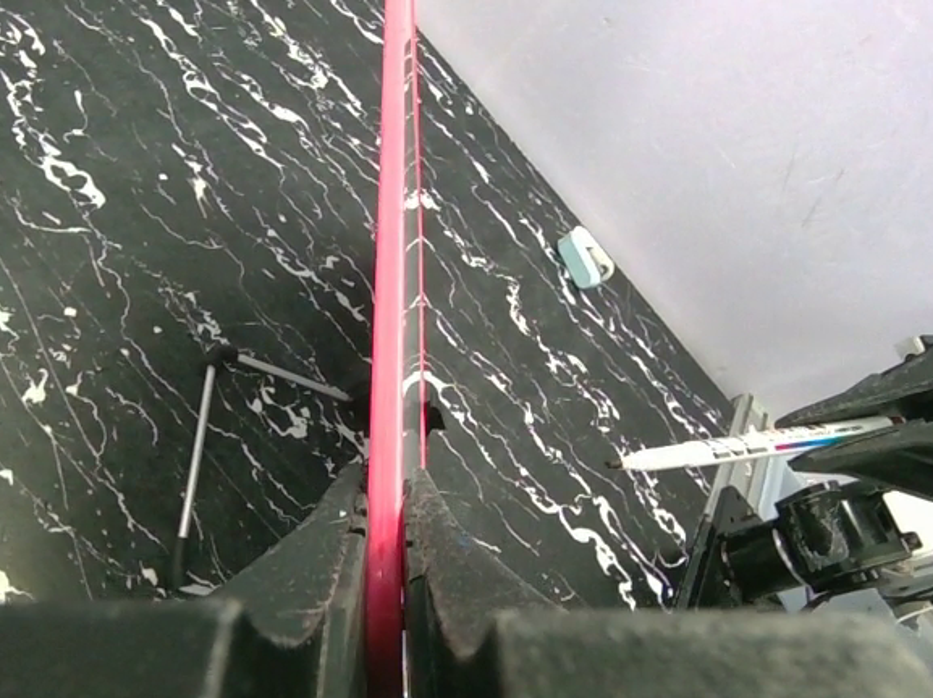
How distant is the marker near (x=757, y=445) from the gripper fingertips? Answer: 18.9 centimetres
